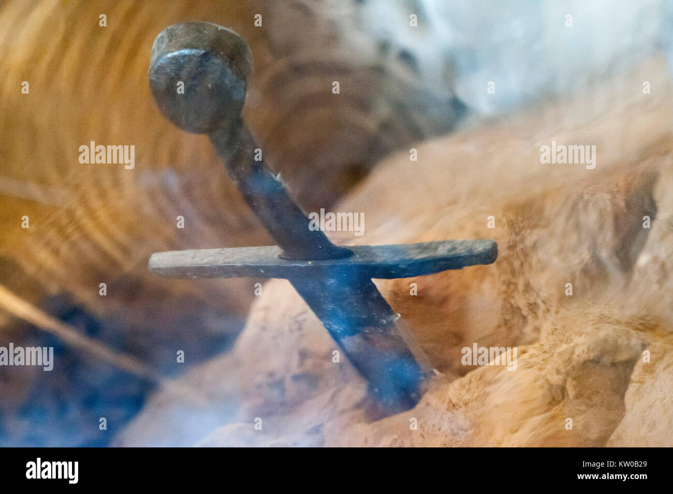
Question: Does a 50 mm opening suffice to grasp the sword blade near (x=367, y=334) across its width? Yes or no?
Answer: Yes.

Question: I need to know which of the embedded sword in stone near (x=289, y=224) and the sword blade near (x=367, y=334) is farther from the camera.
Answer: The sword blade.

